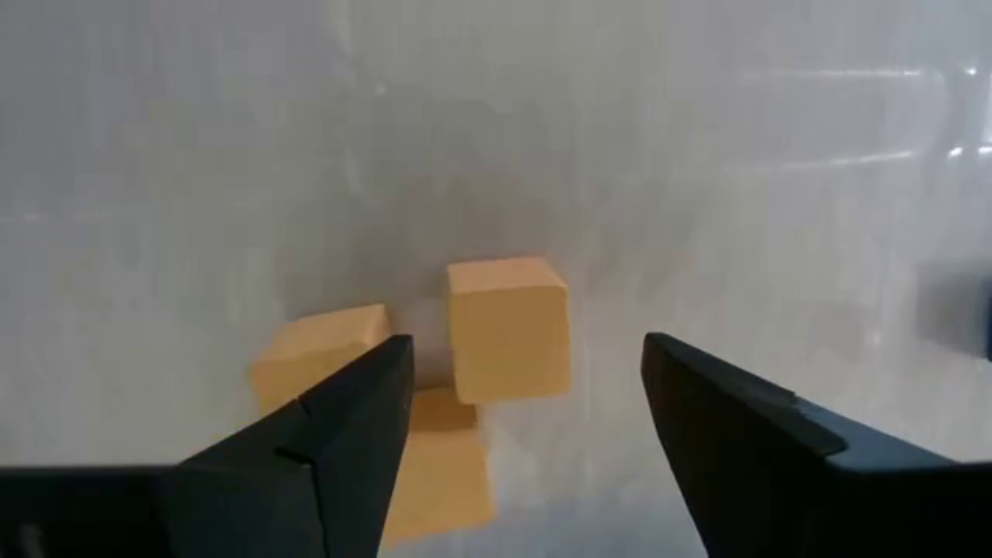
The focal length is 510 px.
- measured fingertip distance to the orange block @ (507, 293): 16 mm.
